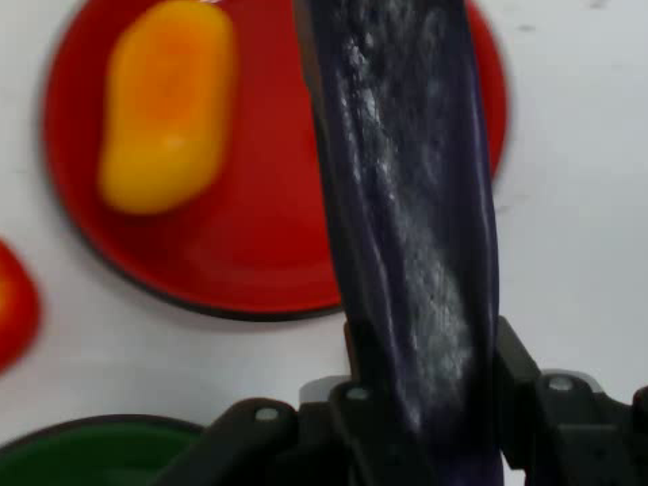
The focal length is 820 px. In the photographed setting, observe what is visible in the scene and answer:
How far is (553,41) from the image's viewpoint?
0.49m

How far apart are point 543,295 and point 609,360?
4.5cm

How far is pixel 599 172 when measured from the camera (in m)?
0.46

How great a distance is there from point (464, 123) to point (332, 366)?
0.799 ft

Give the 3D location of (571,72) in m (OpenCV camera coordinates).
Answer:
(0.142, -0.098, 0.482)

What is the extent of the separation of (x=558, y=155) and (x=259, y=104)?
168mm

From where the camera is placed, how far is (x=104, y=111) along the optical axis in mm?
442

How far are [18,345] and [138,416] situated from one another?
0.06m

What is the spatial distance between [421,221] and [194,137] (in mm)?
247

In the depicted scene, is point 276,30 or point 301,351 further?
point 276,30

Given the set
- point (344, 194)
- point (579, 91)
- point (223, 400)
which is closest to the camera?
point (344, 194)

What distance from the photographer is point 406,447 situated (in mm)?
121

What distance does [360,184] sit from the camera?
0.568ft

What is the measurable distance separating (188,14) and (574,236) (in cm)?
23.5

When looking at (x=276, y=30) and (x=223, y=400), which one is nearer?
(x=223, y=400)

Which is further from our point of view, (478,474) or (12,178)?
(12,178)

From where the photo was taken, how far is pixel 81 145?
0.42 m

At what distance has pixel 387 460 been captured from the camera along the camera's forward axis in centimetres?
11.8

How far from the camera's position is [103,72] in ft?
1.47

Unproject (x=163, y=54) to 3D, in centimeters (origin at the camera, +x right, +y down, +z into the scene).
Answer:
(-8.2, -9.6, 41.9)

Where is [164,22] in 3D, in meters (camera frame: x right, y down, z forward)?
(-0.084, -0.115, 0.432)

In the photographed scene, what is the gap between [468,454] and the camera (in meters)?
0.18

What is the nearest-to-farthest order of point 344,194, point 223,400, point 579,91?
point 344,194
point 223,400
point 579,91
